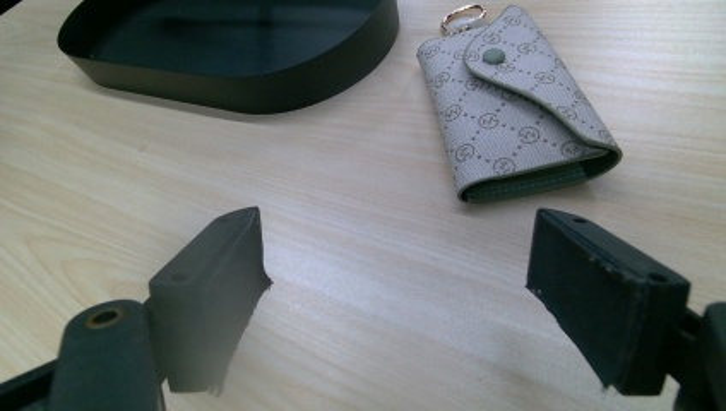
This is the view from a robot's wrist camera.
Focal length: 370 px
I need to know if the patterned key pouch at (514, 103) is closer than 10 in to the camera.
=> Yes
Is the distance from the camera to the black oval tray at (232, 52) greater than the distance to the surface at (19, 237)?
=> Yes
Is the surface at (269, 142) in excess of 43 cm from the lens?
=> No
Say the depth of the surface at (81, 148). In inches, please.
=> 10.2 in or so.
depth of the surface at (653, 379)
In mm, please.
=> Approximately 67 mm.
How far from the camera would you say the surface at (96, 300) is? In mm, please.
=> About 184 mm from the camera.
